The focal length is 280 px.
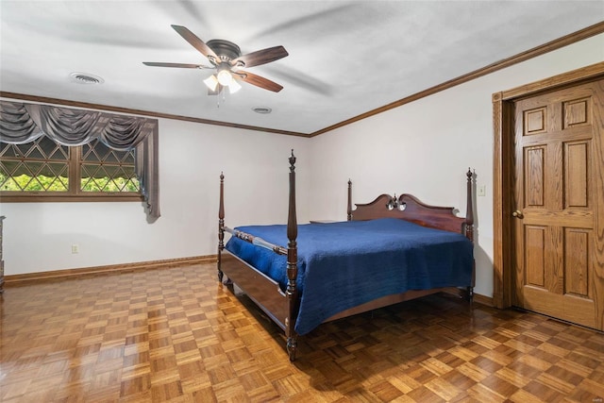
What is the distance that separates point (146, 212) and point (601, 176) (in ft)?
16.2

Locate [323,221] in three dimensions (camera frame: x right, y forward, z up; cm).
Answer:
(37, 491, -35)

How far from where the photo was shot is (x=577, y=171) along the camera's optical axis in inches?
88.2

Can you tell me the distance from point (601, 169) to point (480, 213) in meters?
0.90

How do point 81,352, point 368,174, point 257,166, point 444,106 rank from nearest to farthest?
point 81,352 → point 444,106 → point 368,174 → point 257,166

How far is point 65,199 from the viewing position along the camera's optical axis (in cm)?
363

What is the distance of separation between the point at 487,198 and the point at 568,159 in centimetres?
65

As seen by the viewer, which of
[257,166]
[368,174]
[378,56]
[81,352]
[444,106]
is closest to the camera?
[81,352]

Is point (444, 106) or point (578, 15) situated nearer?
point (578, 15)

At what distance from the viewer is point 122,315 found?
245 centimetres

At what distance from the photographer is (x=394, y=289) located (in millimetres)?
2178

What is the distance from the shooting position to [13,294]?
9.75ft

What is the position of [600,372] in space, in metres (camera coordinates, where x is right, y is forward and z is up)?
(1.74, 1.64, -1.00)

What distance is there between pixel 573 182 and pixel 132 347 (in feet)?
11.7

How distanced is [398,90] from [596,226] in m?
2.17

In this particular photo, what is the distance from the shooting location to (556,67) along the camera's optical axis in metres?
2.29

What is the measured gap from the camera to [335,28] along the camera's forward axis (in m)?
2.08

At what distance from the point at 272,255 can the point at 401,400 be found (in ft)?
4.06

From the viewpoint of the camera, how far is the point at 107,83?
3068 millimetres

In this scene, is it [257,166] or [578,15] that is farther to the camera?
[257,166]

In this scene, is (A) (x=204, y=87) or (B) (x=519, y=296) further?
(A) (x=204, y=87)

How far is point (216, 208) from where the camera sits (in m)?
4.60

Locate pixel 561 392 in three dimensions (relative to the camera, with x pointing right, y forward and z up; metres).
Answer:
(1.37, 1.48, -1.01)
